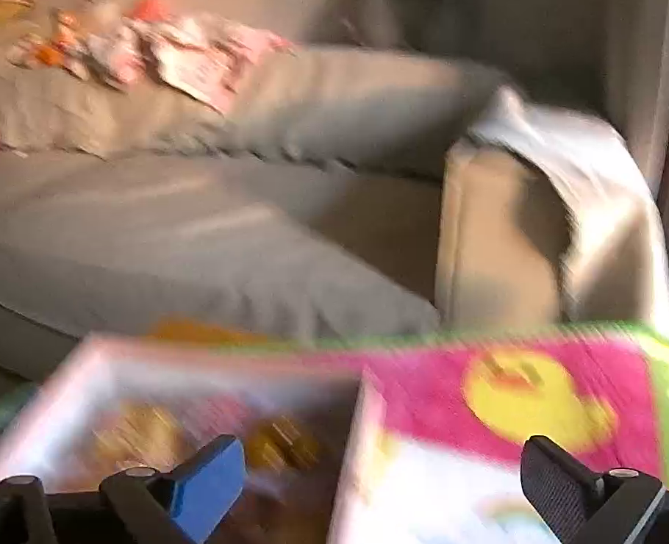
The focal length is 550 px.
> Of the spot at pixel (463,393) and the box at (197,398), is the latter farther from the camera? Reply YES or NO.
NO.
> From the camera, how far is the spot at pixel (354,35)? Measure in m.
The camera is 1.325 m from the spot at pixel (354,35).
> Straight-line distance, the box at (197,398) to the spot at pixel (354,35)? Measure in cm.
Approximately 120.5 cm.
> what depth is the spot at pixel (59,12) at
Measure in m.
The camera is 1.555 m from the spot at pixel (59,12).
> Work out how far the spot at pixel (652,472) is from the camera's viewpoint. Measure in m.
Looks like 0.320 m.
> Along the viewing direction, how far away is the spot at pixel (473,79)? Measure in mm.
Roughly 1149 mm.
